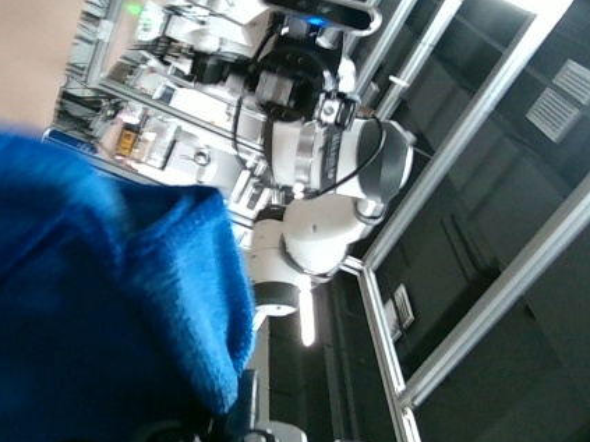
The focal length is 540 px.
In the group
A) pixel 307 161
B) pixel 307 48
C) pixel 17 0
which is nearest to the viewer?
pixel 307 48

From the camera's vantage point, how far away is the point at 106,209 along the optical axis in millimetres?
167

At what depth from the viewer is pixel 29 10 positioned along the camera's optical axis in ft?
3.44

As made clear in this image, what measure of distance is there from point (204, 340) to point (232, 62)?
0.43m

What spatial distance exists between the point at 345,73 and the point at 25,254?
0.40 metres

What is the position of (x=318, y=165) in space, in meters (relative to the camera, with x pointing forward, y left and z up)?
(0.566, -0.024, 0.058)

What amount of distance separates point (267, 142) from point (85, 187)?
0.36 metres

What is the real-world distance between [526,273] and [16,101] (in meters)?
1.21

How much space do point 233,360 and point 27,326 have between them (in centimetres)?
5.8

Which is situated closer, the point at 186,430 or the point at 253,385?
the point at 186,430

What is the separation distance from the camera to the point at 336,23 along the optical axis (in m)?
0.47

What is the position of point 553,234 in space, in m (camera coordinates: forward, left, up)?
(1.151, -0.533, -0.029)

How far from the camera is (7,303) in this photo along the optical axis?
15.1 centimetres

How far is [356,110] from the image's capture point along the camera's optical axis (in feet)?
1.76

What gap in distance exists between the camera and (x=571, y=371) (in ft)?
9.42

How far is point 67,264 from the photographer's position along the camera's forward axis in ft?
0.47

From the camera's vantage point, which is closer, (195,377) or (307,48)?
(195,377)

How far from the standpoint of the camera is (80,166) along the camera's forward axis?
19.4 cm

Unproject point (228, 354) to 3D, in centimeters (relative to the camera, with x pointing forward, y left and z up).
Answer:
(13.7, 1.7, -3.4)

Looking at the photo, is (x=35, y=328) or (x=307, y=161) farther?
(x=307, y=161)

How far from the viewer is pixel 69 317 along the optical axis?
0.460 feet

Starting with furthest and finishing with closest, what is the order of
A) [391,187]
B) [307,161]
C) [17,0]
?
1. [17,0]
2. [391,187]
3. [307,161]

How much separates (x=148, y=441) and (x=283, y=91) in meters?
0.40
